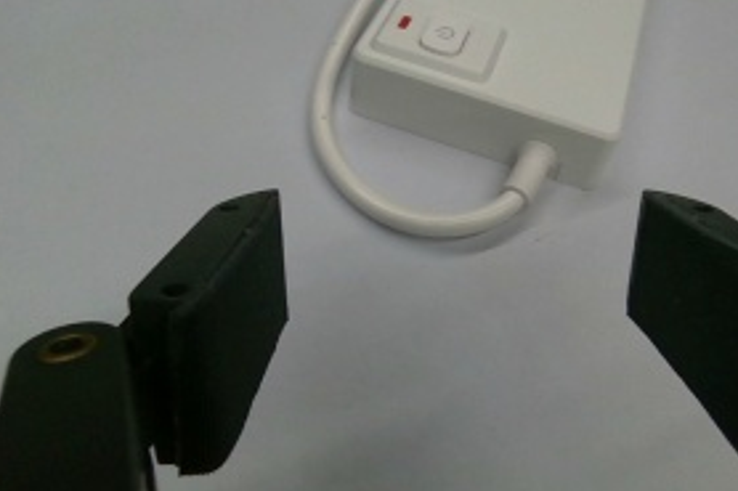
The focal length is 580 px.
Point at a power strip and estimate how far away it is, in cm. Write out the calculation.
Position in the image: (495, 51)
Opposite edges: (385, 1), (635, 50)
Apparent span = sqrt((635 - 385)^2 + (50 - 1)^2) = 255 px
Physical span ≈ 8.6 cm
Distance from the camera = focal length * physical span / apparent span = 580 * 8.6 / 255 = 19.6 cm
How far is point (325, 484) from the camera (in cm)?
13.4
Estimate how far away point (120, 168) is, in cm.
17.6
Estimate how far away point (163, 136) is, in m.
0.184
